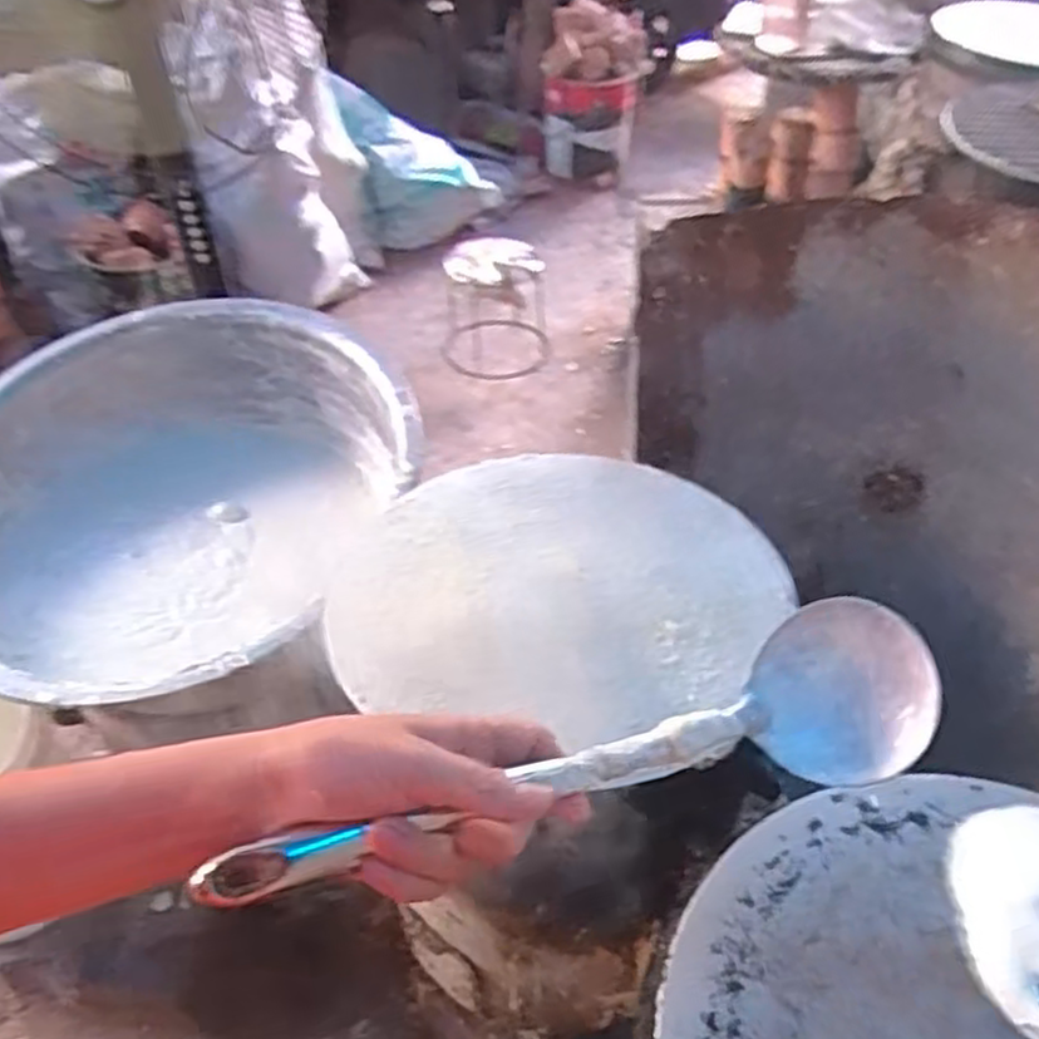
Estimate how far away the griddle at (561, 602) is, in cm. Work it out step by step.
Edge pixels: (346, 550), (769, 638)
True span ≈ 35.7 cm
Apparent span = √((769 - 346)² + (638 - 550)²) = 432 px
Focal length ≈ 930 px
Depth = focal length · true span / apparent span = 930 · 35.7 / 432 = 76.9 cm
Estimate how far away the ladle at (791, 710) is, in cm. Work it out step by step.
Edge pixels: (193, 875), (935, 728)
True span ≈ 34.5 cm
Apparent span = √((935 - 193)² + (875 - 728)²) = 756 px
Depth = focal length · true span / apparent span = 930 · 34.5 / 756 = 42.4 cm
